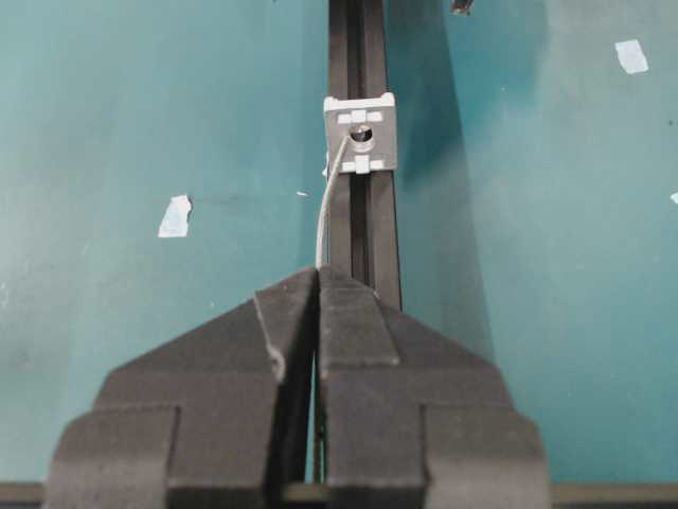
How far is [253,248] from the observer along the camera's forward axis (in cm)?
23.5

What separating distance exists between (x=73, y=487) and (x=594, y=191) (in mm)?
212

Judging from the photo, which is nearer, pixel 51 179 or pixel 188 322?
pixel 188 322

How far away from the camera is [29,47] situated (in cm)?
30.1

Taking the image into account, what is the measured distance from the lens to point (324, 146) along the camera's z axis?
25.7 cm

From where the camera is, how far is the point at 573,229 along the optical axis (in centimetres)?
23.1

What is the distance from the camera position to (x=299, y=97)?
27.1 cm

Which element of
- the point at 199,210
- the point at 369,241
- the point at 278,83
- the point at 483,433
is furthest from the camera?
the point at 278,83

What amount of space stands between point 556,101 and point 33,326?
20.4cm

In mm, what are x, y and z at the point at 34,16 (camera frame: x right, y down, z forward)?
(-136, -113, 312)

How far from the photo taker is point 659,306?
0.213 metres

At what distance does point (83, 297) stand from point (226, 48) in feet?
0.408

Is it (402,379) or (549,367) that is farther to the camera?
(549,367)

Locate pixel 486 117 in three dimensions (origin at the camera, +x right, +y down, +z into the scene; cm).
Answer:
(5.8, -5.6, 26.0)

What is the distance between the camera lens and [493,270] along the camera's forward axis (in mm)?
225

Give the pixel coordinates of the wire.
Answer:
[322, 214]

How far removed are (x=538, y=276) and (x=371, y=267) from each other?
0.065 metres

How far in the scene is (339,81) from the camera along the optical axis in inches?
8.91
